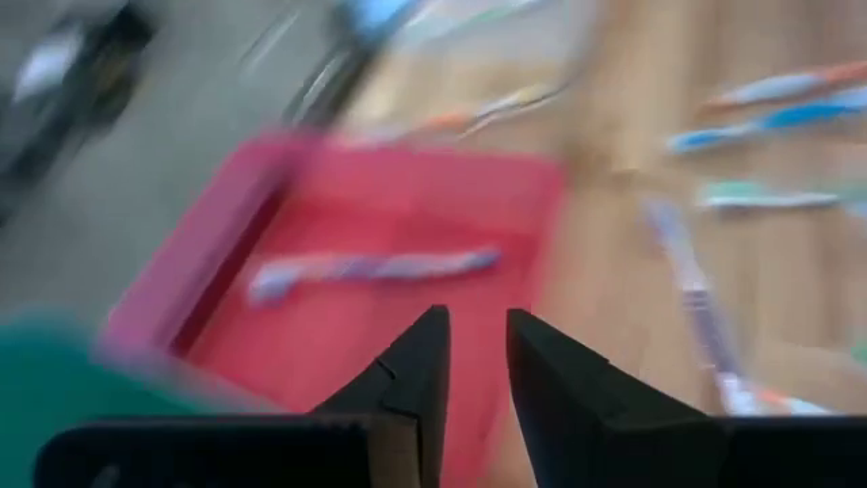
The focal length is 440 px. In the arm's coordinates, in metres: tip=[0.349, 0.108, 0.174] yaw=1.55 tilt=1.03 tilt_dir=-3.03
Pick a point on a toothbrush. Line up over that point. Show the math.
Toothbrush: at (790, 86)
Going straight down, the gripper lands at: (521, 466)
Offset right in the image ≈ 0.230 m
Offset up in the image ≈ 0.242 m
Image right, in the arm's axes = (cos(yaw), sin(yaw)) = (cos(1.55), sin(1.55)) = (0.021, 1.000)
Image up, in the arm's axes = (-sin(yaw), cos(yaw)) = (-1.000, 0.021)
Move = offset right · image right + offset up · image up = 0.230 · (0.021, 1.000) + 0.242 · (-1.000, 0.021) = (-0.237, 0.235) m
Target = tip + move = (0.349, 0.108) + (-0.237, 0.235) = (0.112, 0.343) m
Length of the move = √((-0.237)² + 0.235²) = 0.334 m
Already lined up (within 0.02 m)? 0.334 ≥ 0.02, so no
